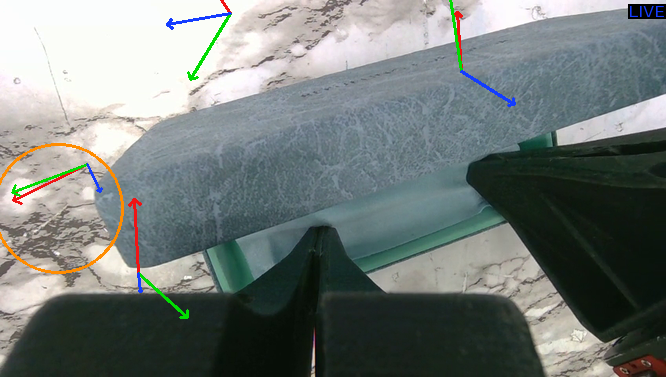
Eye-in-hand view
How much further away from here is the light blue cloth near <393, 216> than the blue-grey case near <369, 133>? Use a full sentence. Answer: The light blue cloth near <393, 216> is farther from the camera than the blue-grey case near <369, 133> by 9.5 cm.
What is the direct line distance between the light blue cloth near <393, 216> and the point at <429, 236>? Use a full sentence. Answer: The estimated distance from the point at <429, 236> to the light blue cloth near <393, 216> is 2.0 cm.
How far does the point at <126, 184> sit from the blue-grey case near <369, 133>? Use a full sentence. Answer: The point at <126, 184> lies at a distance from the blue-grey case near <369, 133> of about 4.4 cm.
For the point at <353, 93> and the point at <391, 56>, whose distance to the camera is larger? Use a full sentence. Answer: Of the point at <353, 93> and the point at <391, 56>, the one farther from the camera is the point at <391, 56>.
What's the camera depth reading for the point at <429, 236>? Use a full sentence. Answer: From where the picture was taken, the point at <429, 236> is about 16.1 cm away.
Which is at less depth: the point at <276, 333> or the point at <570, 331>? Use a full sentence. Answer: Between the point at <276, 333> and the point at <570, 331>, the one more in the foreground is the point at <276, 333>.
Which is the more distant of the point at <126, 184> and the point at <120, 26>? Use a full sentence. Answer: Checking the point at <126, 184> against the point at <120, 26>, the farther from the camera turns out to be the point at <120, 26>.
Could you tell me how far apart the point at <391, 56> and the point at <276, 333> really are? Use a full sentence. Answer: The actual distance between the point at <391, 56> and the point at <276, 333> is close to 13.2 cm.
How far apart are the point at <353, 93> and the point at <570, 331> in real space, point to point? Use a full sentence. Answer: From the point at <353, 93> to the point at <570, 331> it is 21.3 cm.
